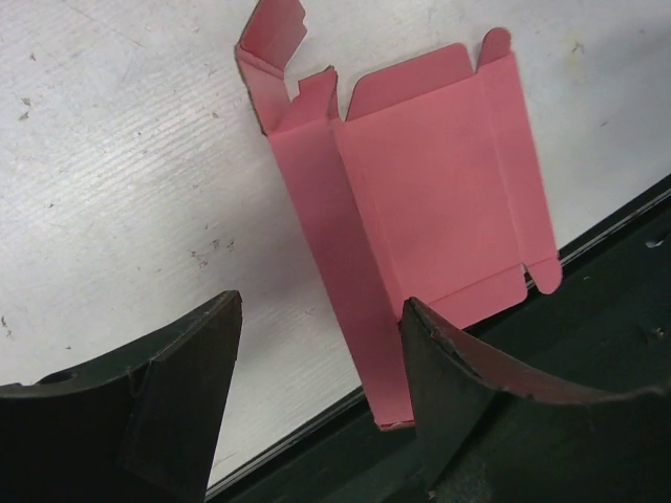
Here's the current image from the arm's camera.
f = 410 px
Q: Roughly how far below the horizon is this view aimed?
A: 73°.
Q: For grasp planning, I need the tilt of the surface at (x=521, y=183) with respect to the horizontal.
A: 2°.
